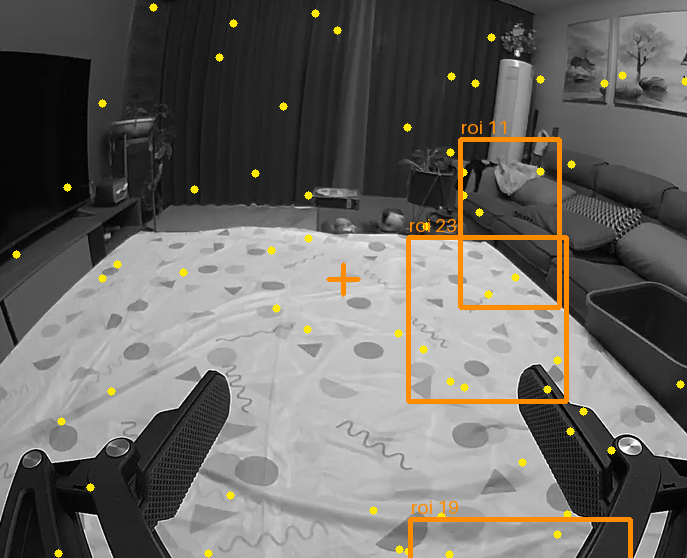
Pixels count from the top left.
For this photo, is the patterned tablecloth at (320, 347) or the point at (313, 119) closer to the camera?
The patterned tablecloth at (320, 347) is in front.

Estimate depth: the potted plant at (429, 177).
The depth is 1.41 m.

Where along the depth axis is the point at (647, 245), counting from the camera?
1.33 m, roughly.

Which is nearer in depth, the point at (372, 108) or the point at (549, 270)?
Closer: the point at (549, 270)

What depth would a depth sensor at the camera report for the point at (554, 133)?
Close to 2.71 m.

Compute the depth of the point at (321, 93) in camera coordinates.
It's 2.93 m away.

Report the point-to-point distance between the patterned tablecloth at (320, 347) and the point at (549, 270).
About 1.57 m apart.

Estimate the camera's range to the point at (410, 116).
Somewhere near 3.08 m.

